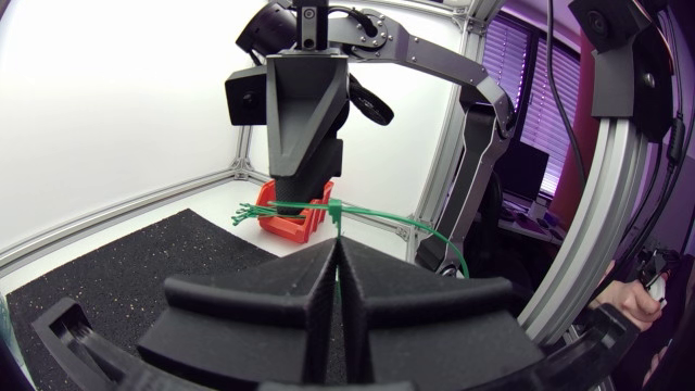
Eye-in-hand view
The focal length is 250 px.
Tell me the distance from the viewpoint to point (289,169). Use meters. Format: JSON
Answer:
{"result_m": 0.109}
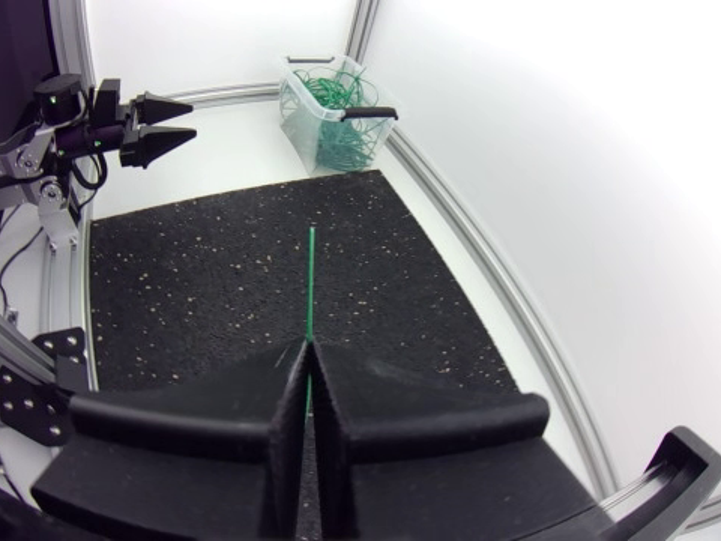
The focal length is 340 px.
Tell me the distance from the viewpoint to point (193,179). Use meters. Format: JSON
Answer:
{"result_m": 0.581}
